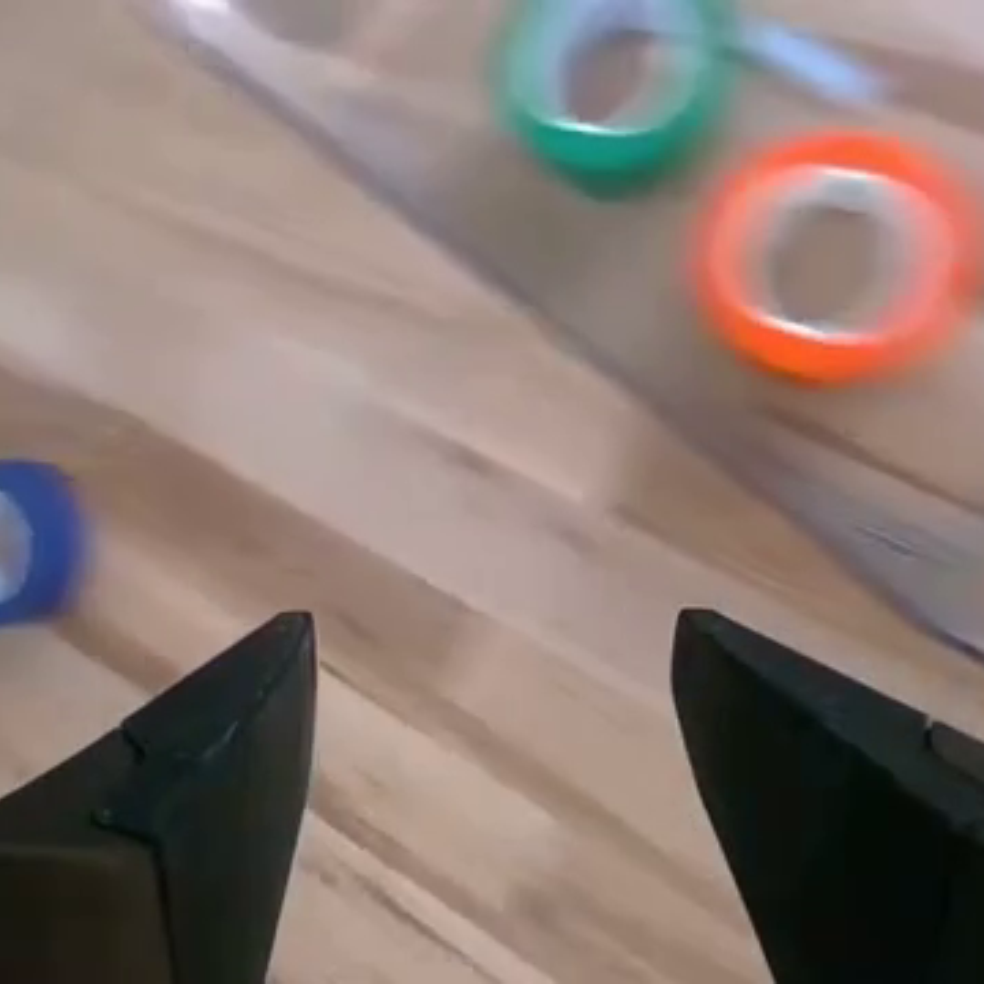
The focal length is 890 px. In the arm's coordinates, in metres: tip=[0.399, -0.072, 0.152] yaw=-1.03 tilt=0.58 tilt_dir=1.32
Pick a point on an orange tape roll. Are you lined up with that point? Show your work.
Orange tape roll: at (843, 252)
Where the gripper would land: (694, 580)
Offset right in the picture: about 0.040 m
Offset up in the picture: about 0.090 m
Picture right, in the arm's axes = (cos(yaw), sin(yaw)) = (cos(-1.03), sin(-1.03)) = (0.515, -0.857)
Picture up, in the arm's axes = (-sin(yaw), cos(yaw)) = (0.857, 0.515)
Move = offset right * picture right + offset up * picture up = 0.040 * (0.515, -0.857) + 0.090 * (0.857, 0.515) = (0.098, 0.012) m
Goal = tip + move = (0.399, -0.072) + (0.098, 0.012) = (0.497, -0.060) m
Length of the move = sqrt(0.098^2 + 0.012^2) = 0.099 m
Lined up (within 0.02 m)? 0.099 >= 0.02, so no
